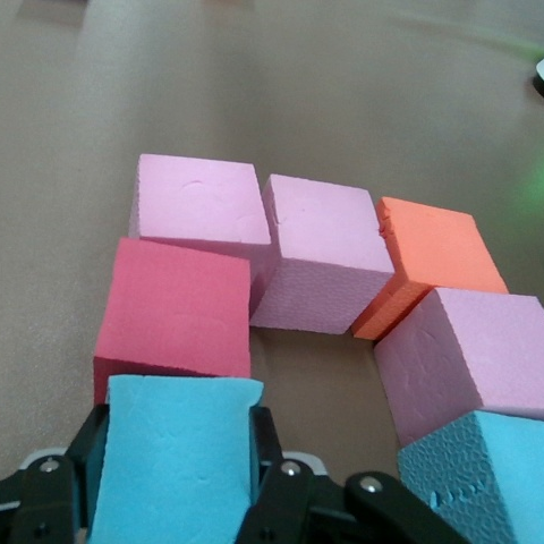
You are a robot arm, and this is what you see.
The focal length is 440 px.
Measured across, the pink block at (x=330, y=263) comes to 6.1 cm.
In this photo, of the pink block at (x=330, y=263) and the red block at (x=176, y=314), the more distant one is the pink block.
